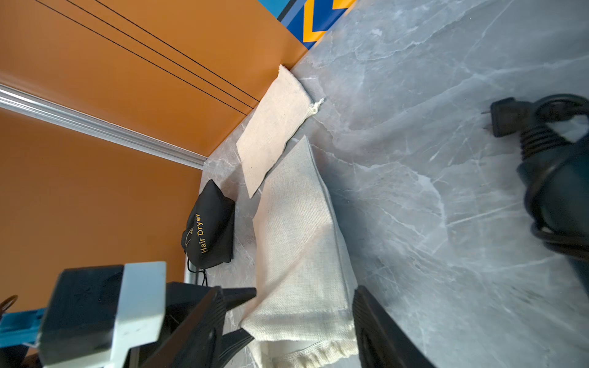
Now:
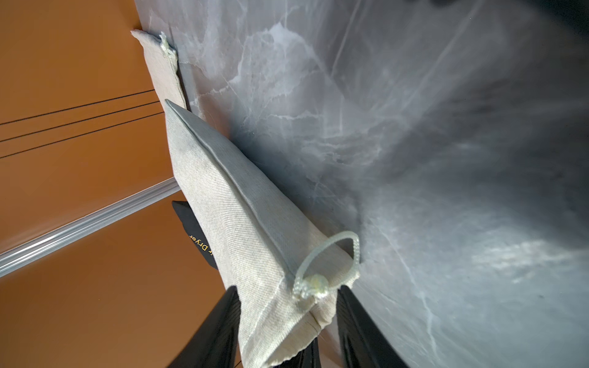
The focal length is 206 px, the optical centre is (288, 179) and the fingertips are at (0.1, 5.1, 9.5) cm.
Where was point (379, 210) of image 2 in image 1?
[428, 312]
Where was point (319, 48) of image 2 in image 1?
[448, 209]
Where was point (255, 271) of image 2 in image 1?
[321, 285]
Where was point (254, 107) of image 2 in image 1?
[365, 191]
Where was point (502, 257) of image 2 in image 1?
out of view
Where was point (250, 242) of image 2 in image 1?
[329, 268]
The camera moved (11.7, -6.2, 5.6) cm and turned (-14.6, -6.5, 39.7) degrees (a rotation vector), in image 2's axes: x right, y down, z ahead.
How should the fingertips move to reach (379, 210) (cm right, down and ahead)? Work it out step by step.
In image 1: (428, 312)
Lens distortion: small
With the camera's turn undone = (428, 312) rotated by (14.6, 6.5, -39.7) degrees = (493, 134)
Parallax in x = 493 - 379 = 114 px
Pixels from centre = 493 - 288 = 205 px
Depth = (focal length * move right - pixels from centre * move ahead) / parallax = (206 * 11.7 - 205 * 5.6) / 114 = (2410.2 - 1148) / 114 = 1262.2 / 114 = 11.1 cm
Right of the camera ~ 4.9 cm
Down from the camera ~ 1.5 cm
From the fingertips = (right, down, depth) - fingertips = (4.9, 1.5, 11.1) - (0.1, 5.1, 9.5) = (4.8, -3.6, 1.6) cm
Between the fingers? no
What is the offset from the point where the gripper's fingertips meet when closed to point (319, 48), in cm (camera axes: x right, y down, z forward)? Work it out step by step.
In image 1: (448, 209)
Lens distortion: small
With the camera's turn undone = (448, 209) rotated by (14.6, 6.5, -39.7) degrees = (460, 23)
Parallax in x = 460 - 319 = 141 px
Pixels from centre = 460 - 288 = 172 px
Depth = (focal length * move right - pixels from centre * move ahead) / parallax = (206 * 11.7 - 172 * 5.6) / 141 = (2410.2 - 963.2) / 141 = 1447 / 141 = 10.3 cm
Right of the camera ~ 1.6 cm
Down from the camera ~ -6.1 cm
From the fingertips = (right, down, depth) - fingertips = (1.6, -6.1, 10.3) - (0.1, 5.1, 9.5) = (1.5, -11.2, 0.8) cm
Between the fingers? no
